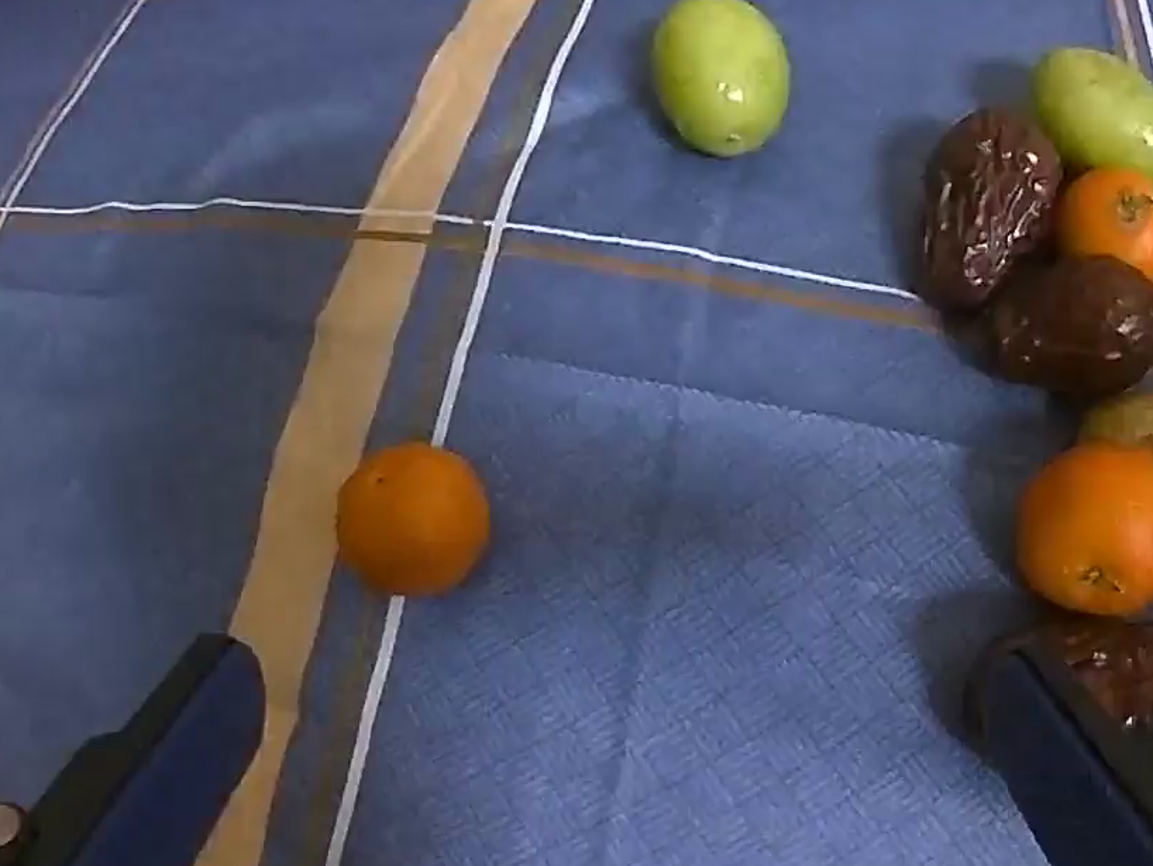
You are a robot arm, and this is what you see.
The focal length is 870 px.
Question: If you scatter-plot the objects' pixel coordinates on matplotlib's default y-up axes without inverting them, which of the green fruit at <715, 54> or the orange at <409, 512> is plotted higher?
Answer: the orange

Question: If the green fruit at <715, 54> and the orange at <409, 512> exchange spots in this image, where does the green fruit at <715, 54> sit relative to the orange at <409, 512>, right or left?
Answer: left

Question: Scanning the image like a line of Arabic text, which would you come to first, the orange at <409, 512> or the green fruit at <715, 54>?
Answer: the green fruit

